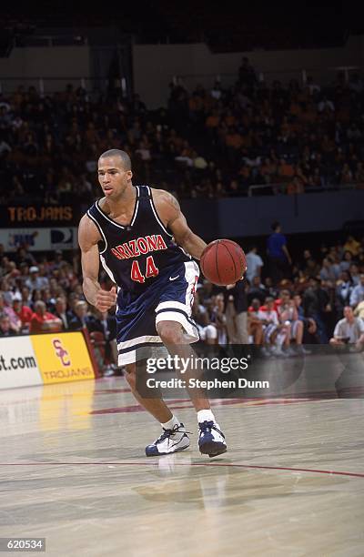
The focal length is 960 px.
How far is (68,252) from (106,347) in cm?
483

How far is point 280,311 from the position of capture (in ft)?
63.9

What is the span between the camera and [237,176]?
26.7m

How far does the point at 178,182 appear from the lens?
25.8 m

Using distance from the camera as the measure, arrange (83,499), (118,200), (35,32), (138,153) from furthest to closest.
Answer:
(35,32) > (138,153) > (118,200) > (83,499)

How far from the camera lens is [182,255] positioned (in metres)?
7.19

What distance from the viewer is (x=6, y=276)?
747 inches

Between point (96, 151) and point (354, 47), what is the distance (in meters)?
12.9

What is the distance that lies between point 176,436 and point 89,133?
1895 cm

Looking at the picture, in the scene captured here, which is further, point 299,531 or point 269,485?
point 269,485

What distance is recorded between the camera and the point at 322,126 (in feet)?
95.9

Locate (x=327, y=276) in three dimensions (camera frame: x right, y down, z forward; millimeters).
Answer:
(3435, -54, 22750)

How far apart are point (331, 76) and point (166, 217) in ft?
86.6

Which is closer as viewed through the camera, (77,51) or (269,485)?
(269,485)

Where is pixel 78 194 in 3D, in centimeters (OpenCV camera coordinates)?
(-243, -198, 2264)

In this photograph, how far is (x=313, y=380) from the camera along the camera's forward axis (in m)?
13.9

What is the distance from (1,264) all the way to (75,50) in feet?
40.1

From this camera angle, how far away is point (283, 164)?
2692 cm

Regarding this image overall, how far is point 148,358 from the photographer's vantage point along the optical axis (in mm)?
7324

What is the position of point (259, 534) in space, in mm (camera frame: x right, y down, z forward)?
(348, 1145, 4297)

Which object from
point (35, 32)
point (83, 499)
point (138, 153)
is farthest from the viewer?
point (35, 32)

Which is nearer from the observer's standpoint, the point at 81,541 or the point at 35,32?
the point at 81,541

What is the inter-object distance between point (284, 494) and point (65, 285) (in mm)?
14975
